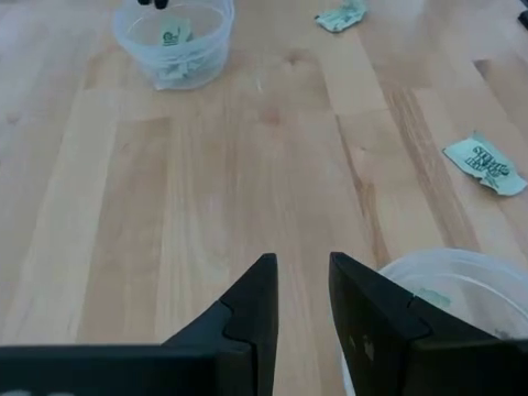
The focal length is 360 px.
Judging from the image, the pale green sachet at x=474, y=154 is about five centimetres long.
Measured from the camera, the pale green sachet at x=474, y=154 is twenty-six centimetres away.
